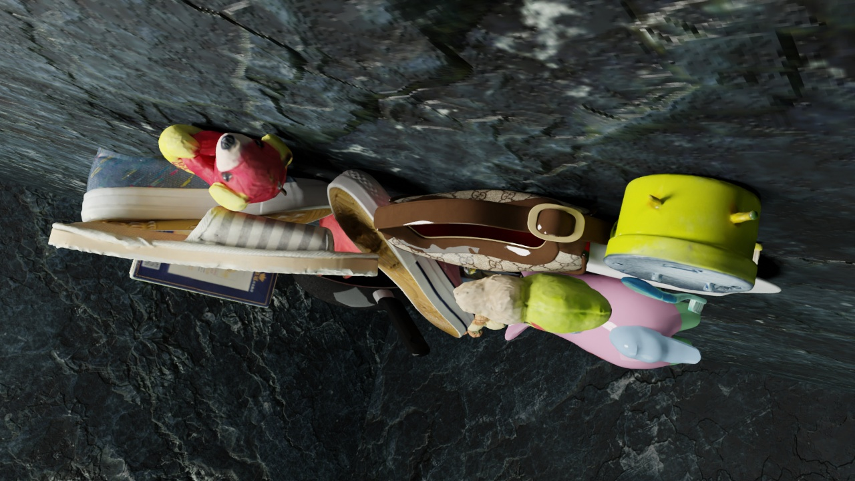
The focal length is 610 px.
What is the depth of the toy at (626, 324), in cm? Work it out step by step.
Edges: (573, 276), (693, 318)
True size across the line of sight ≈ 14.1 cm
Size in the image = √((693 - 573)² + (318 - 276)²) = 127 px
Distance from the camera = focal length × true size / size in the image = 610 × 14.1 / 127 = 67.7 cm
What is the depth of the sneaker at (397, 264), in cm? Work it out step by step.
Edges: (334, 178), (468, 324)
True size across the line of sight ≈ 19.4 cm
Size in the image = √((468 - 334)² + (324 - 178)²) = 198 px
Distance from the camera = focal length × true size / size in the image = 610 × 19.4 / 198 = 59.8 cm
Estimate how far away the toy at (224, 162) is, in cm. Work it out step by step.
Edges: (158, 143), (292, 159)
True size across the line of sight ≈ 11.2 cm
Size in the image = √((292 - 158)² + (159 - 143)²) = 135 px
Distance from the camera = focal length × true size / size in the image = 610 × 11.2 / 135 = 50.6 cm
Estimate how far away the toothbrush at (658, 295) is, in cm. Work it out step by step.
Edges: (621, 279), (703, 306)
True size across the line of sight ≈ 8.0 cm
Size in the image = √((703 - 621)² + (306 - 279)²) = 86 px
Distance from the camera = focal length × true size / size in the image = 610 × 8.0 / 86 = 56.7 cm
